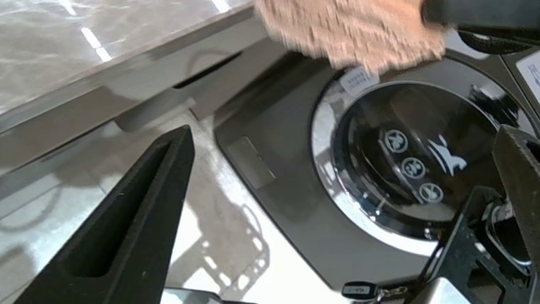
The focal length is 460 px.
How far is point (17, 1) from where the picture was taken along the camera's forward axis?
33.1cm

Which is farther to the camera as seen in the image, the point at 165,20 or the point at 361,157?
the point at 361,157

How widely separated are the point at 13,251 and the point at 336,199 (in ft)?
2.517

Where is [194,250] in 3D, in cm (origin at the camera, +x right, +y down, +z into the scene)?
(-21.1, 27.4, 130.5)

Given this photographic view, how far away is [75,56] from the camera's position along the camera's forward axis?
1.114ft

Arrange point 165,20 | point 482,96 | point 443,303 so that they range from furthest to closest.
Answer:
1. point 482,96
2. point 443,303
3. point 165,20

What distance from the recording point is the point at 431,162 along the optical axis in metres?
1.007

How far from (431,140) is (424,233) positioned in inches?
11.19

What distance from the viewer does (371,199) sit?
117.6 cm

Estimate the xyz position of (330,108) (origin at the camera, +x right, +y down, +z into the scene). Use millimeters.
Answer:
(141, -101, 1074)

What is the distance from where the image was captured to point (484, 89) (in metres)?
0.838

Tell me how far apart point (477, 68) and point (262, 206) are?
31.51 inches

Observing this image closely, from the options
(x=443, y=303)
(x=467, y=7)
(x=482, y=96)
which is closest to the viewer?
(x=467, y=7)

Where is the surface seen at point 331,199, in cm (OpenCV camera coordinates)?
(16.3, 12.6, 123.1)

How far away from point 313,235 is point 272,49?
0.576 m

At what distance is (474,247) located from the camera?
1.859 ft

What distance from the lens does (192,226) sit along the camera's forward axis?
1.321 meters

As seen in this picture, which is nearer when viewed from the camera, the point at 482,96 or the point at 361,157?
the point at 482,96

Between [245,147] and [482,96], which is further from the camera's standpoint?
[245,147]

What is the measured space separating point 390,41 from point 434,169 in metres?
0.894

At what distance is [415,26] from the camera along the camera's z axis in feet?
0.600

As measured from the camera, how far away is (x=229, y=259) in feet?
4.467

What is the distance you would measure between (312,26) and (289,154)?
3.459 ft
